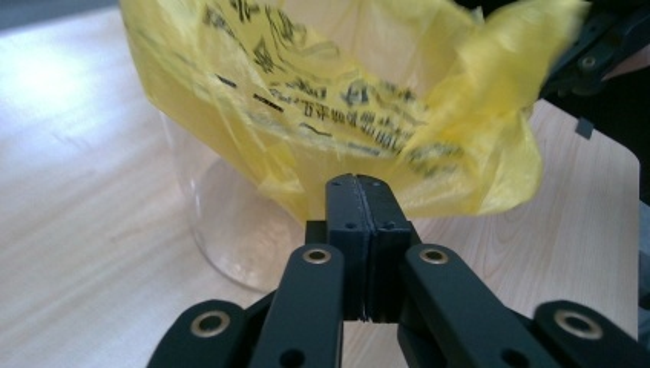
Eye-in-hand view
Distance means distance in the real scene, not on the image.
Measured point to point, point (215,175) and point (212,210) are 3.3 cm apart.
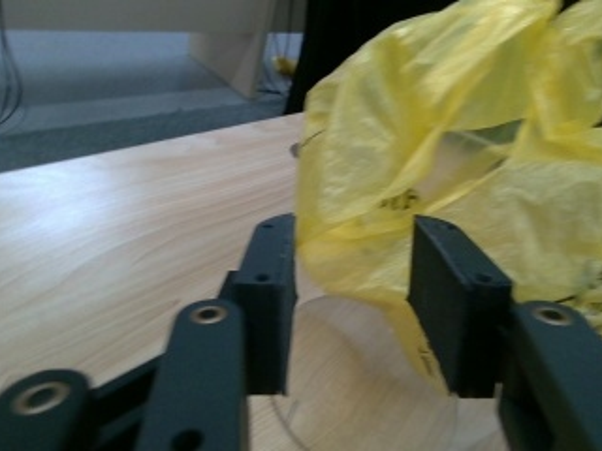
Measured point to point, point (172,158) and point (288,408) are 27.2 cm apart.
